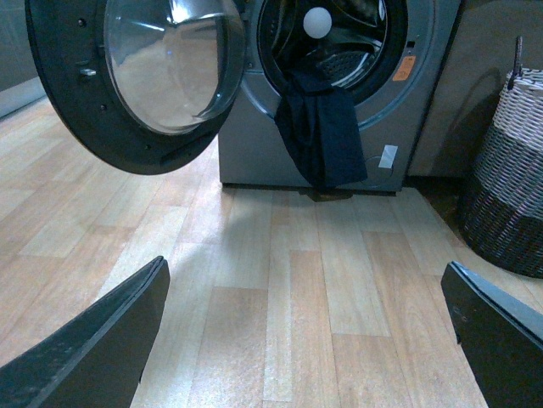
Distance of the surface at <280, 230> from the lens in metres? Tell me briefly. From the viewpoint of this photo, the surface at <280, 230> is 0.99m away.
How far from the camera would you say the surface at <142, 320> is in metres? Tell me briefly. The surface at <142, 320> is at a depth of 0.09m.
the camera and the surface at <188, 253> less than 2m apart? Yes.
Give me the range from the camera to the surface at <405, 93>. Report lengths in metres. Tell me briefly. The z-distance from the camera to the surface at <405, 93> is 0.98m.
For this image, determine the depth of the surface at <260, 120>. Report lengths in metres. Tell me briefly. The surface at <260, 120> has a depth from the camera of 1.02m.
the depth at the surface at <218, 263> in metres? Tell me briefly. The surface at <218, 263> sits 0.87m from the camera.
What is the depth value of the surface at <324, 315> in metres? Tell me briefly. From the lens, the surface at <324, 315> is about 0.76m away.
